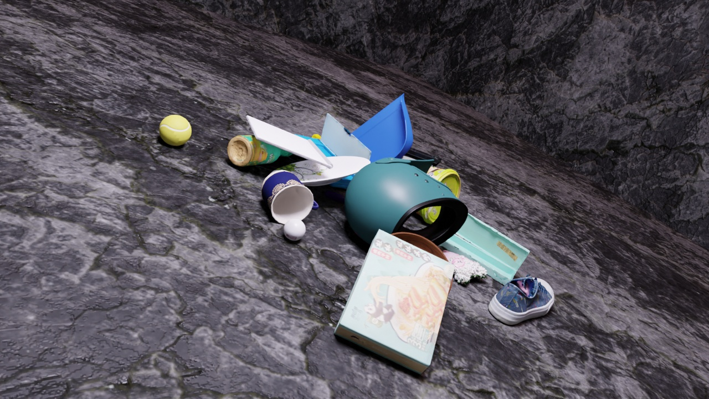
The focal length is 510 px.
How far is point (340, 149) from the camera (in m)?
1.264
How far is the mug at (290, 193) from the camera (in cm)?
100.6
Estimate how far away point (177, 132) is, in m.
1.050
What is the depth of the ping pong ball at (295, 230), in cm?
93.3
